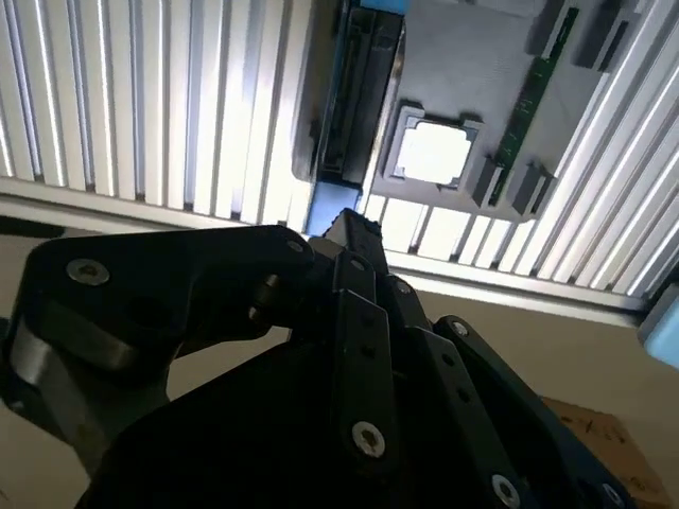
1. If you measured straight from pixel (70, 133) to pixel (213, 306) with a ruler, what would you get? (Unit: cm) Leave out the unit.
30.8
2. Could you figure out which of pixel (495, 69) and pixel (428, 279) is farther away?
pixel (428, 279)
3. How much farther from the camera is pixel (292, 28) than pixel (213, 306)? (Unit: cm) Leave out the unit.
18.6
4. So how far away from us is pixel (70, 133) in this picture? (Unit: cm) Leave out the unit.
32.5
5. Pixel (480, 155) and pixel (272, 102): distance? (Unit: cm) Leave out the unit.
16.2
